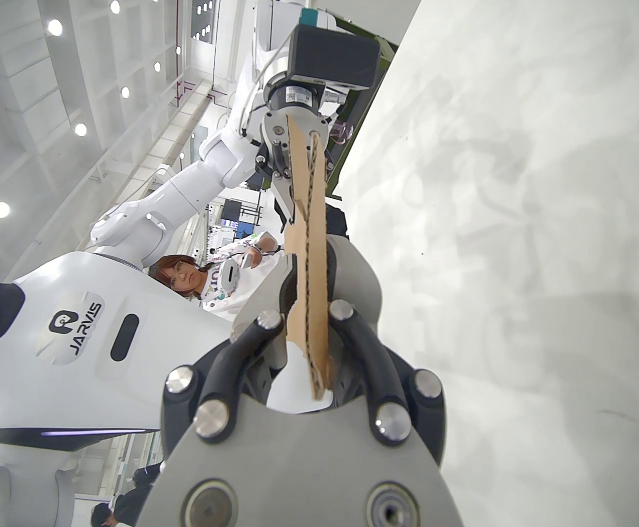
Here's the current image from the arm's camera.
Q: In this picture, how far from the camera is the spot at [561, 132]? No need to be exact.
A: about 19 cm
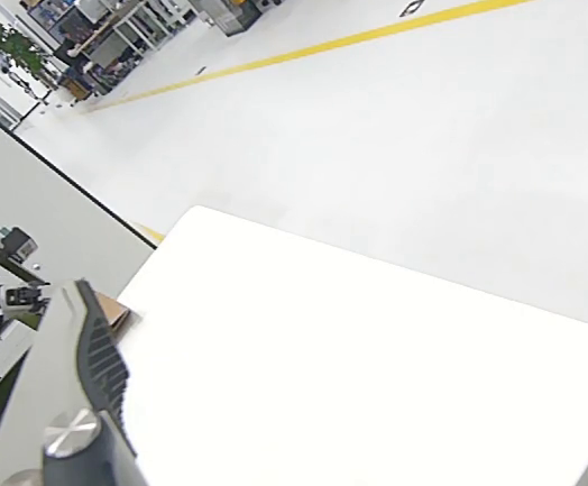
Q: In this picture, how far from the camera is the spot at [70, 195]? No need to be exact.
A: about 190 cm
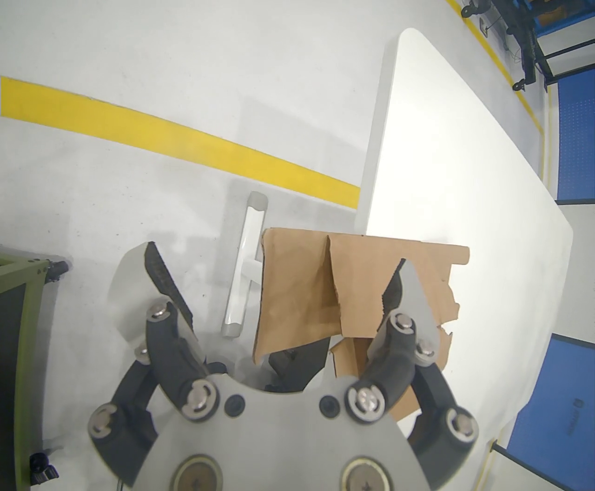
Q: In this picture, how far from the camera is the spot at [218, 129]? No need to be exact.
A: about 70 cm
